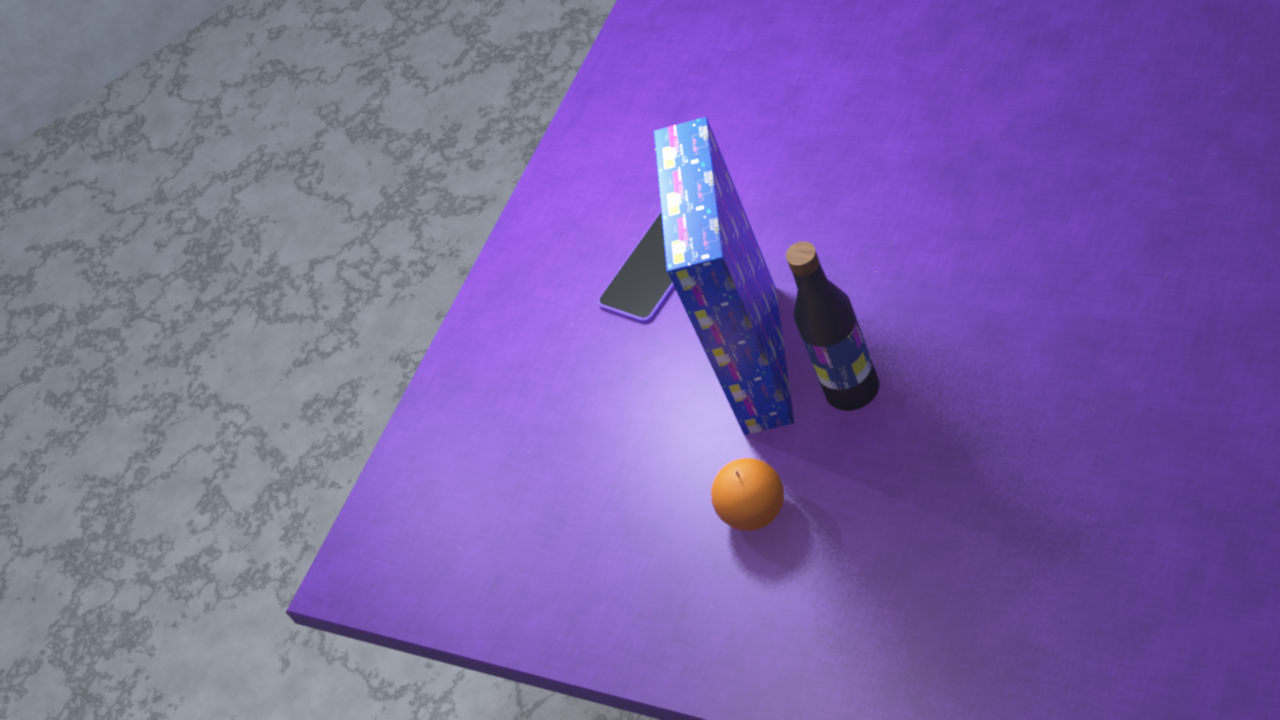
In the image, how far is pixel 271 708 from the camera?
128.20 inches

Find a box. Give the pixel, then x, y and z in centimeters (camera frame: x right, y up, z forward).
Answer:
(722,276), at (8.0, 8.1, 193.1)

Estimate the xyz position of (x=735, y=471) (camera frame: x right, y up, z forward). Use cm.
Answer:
(9.7, -11.3, 201.2)

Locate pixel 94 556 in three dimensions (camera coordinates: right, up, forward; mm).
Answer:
(-979, -353, 3574)

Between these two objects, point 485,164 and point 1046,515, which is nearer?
point 1046,515

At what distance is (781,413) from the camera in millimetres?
2109

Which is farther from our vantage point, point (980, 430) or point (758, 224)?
point (758, 224)

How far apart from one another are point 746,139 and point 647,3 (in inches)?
12.11

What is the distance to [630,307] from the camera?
7.491 feet

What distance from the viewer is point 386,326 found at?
3.692 metres

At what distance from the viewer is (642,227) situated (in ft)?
7.755

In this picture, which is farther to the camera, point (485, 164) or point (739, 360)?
point (485, 164)

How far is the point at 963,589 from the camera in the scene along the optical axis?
6.380 feet

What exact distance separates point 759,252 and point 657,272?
0.547 feet

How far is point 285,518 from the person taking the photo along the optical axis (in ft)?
11.448

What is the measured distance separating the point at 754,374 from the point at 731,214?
0.547ft

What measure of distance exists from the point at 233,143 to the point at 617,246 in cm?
198.8

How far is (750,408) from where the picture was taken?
2099 mm
